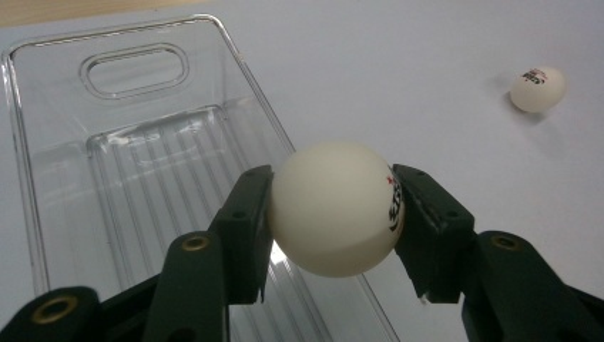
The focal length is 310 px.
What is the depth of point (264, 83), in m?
0.250
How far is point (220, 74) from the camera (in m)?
0.244
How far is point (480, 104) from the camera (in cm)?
28.1
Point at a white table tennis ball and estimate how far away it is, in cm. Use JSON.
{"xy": [537, 90], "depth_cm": 25.9}
